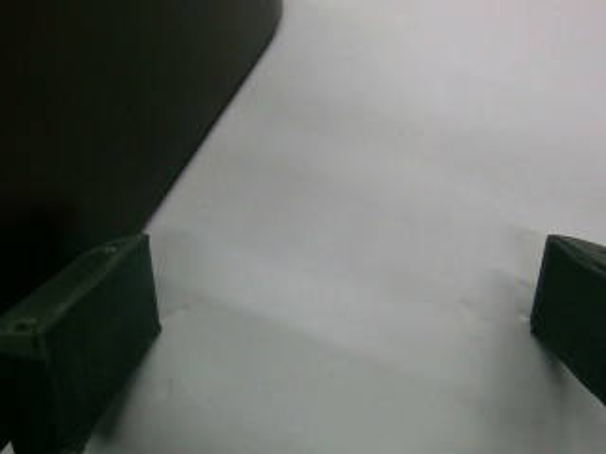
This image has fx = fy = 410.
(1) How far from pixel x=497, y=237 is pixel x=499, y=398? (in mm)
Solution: 50 millimetres
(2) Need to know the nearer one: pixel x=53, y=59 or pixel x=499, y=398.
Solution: pixel x=53, y=59
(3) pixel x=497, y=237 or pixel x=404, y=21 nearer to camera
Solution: pixel x=497, y=237
